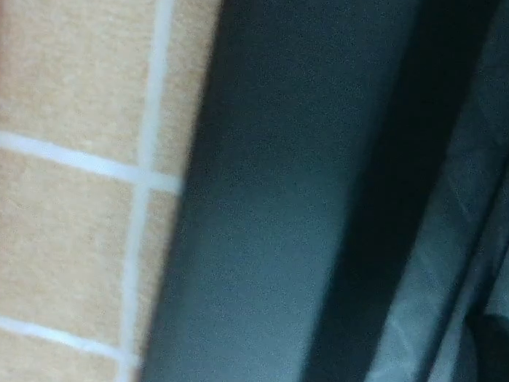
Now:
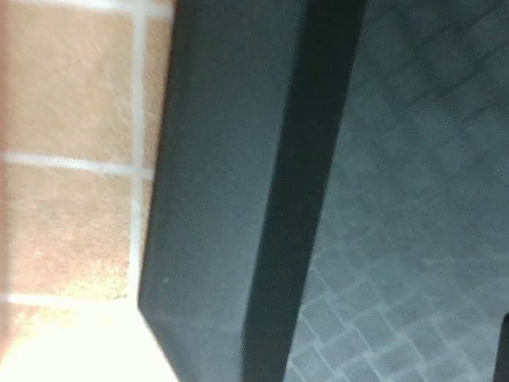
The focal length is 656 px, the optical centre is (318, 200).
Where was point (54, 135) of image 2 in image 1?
[32, 301]
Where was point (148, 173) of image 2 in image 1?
[136, 361]
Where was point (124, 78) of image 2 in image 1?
[119, 249]
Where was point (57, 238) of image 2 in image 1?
out of view
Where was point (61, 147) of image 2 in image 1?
[39, 315]
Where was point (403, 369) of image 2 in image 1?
out of view
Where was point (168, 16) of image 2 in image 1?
[179, 185]
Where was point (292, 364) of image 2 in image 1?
out of view
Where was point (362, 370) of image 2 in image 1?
out of view
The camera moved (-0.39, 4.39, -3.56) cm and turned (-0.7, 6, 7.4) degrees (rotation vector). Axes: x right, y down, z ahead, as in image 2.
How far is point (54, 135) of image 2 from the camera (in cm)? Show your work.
In image 1: (32, 301)
Lens distortion: small
Corrected for the turn = (32, 301) rotated by (0.7, -6, -7.4) degrees = (-37, 340)
Disparity in y = 340 - 135 = 205 px
Pixels from centre = 340 - 200 = 140 px
Depth = (focal length · move down - pixels from centre · move ahead) / disparity = (656 · 4.39 - 140 · (-3.56)) / 205 = (2879.84 - (-498.4)) / 205 = 3378.24 / 205 = 16.5 cm
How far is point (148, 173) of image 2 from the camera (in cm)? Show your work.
In image 1: (136, 361)
Lens distortion: small
Corrected for the turn = (136, 361) rotated by (0.7, -6, -7.4) degrees = (83, 385)
Disparity in y = 385 - 173 = 212 px
Pixels from centre = 385 - 200 = 185 px
Depth = (focal length · move down - pixels from centre · move ahead) / disparity = (656 · 4.39 - 185 · (-3.56)) / 212 = (2879.84 - (-658.6)) / 212 = 3538.44 / 212 = 16.7 cm
